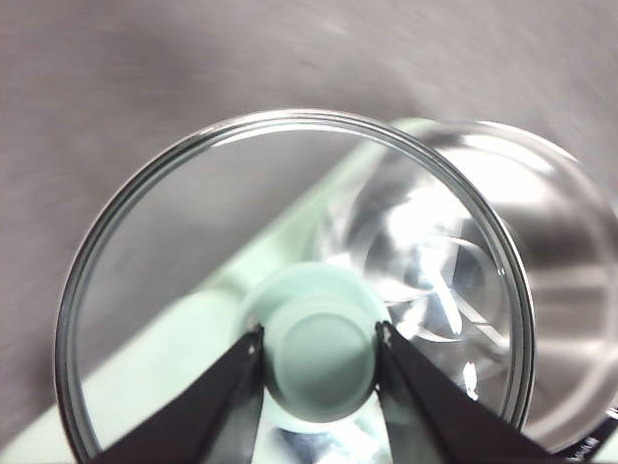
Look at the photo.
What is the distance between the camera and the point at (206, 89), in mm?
approximately 357 mm
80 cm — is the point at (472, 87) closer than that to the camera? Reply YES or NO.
YES
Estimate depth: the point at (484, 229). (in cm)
approximately 15.7 cm
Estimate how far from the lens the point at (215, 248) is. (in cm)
approximately 34.0 cm
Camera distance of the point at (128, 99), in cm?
approximately 35.1 cm
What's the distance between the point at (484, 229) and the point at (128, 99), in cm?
approximately 29.5 cm
